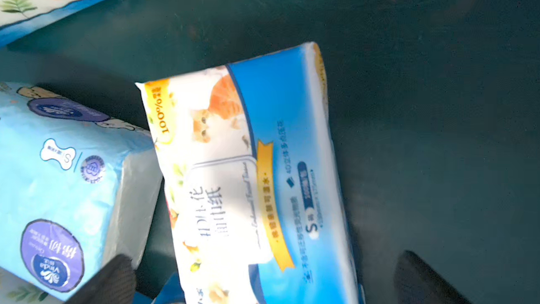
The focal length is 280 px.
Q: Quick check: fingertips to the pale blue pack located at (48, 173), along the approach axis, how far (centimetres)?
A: 7.0
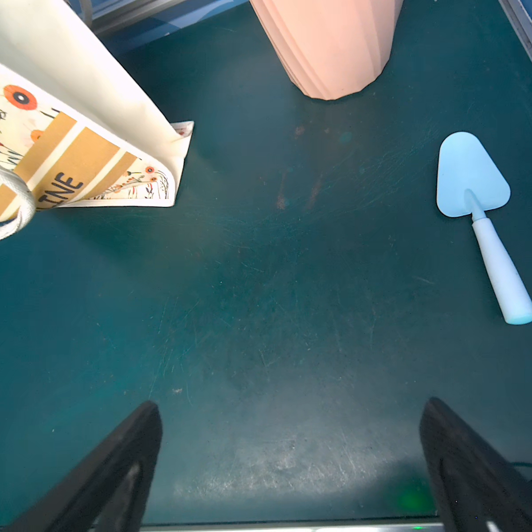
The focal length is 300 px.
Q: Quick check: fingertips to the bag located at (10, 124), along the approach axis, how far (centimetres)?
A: 26.7
